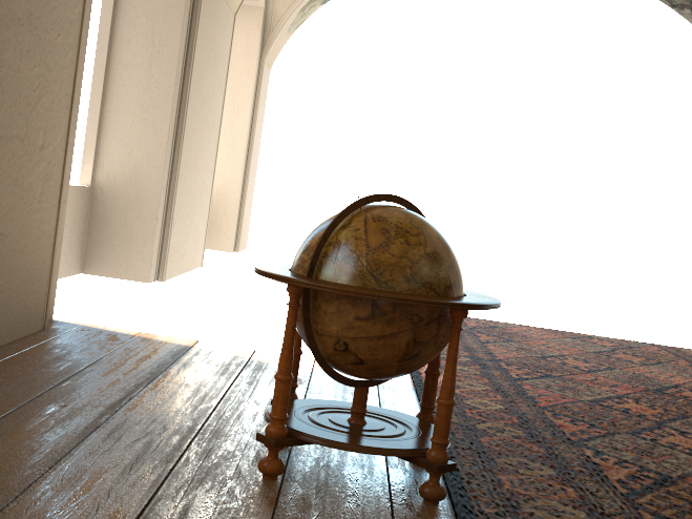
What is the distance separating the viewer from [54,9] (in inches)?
266

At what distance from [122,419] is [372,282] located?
5.72ft

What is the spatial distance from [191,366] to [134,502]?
121 inches

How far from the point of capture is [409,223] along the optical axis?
15.1 feet

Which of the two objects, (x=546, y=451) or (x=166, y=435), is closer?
(x=166, y=435)

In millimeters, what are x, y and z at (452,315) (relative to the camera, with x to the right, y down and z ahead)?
(499, 265, 4448)

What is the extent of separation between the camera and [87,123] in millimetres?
11723

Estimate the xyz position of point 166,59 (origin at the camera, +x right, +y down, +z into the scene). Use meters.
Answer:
(-2.30, -2.56, 11.75)

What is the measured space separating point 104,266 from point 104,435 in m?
7.41

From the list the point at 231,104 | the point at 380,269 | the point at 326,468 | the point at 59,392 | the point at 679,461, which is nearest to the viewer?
the point at 380,269

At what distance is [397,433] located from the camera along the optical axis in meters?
4.79

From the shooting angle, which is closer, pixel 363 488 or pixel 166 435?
pixel 363 488

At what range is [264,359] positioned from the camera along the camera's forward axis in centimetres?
768

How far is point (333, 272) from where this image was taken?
4.47 m

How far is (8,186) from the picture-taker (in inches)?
251

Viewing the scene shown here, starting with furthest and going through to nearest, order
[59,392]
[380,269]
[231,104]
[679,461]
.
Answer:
[231,104] > [679,461] > [59,392] > [380,269]

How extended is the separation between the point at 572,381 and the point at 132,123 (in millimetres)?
6400

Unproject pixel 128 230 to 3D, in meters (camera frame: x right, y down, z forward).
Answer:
(-2.81, -0.37, 11.88)

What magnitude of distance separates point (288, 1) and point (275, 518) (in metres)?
16.9

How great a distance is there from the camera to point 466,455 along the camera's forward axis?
542 cm

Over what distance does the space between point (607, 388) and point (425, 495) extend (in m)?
4.64

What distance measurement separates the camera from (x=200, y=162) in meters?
13.9

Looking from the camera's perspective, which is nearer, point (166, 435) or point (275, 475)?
point (275, 475)
